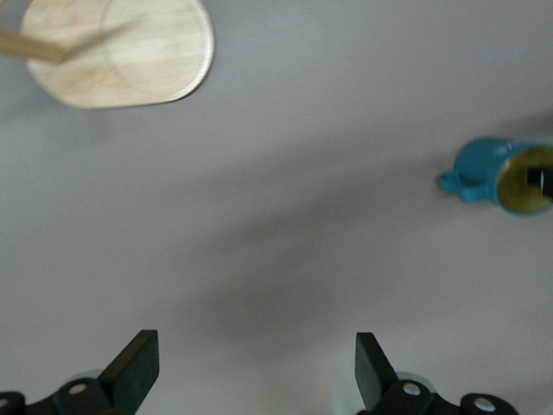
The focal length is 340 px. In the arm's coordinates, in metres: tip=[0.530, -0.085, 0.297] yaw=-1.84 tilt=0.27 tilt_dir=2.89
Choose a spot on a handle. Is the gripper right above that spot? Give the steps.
Handle: at (471, 192)
Going straight down, the gripper lands at: (269, 179)
Offset right in the image ≈ 0.234 m
Offset up in the image ≈ -0.001 m
Image right, in the arm's axes = (cos(yaw), sin(yaw)) = (cos(-1.84), sin(-1.84)) = (-0.266, -0.964)
Image up, in the arm's axes = (-sin(yaw), cos(yaw)) = (0.964, -0.266)
Move = offset right * image right + offset up * image up = 0.234 * (-0.266, -0.964) + (-0.001) * (0.964, -0.266) = (-0.063, -0.225) m
Goal = tip + move = (0.530, -0.085) + (-0.063, -0.225) = (0.467, -0.310) m
Length of the move = sqrt((-0.063)^2 + (-0.225)^2) = 0.234 m
Lined up (within 0.02 m)? 0.234 >= 0.02, so no
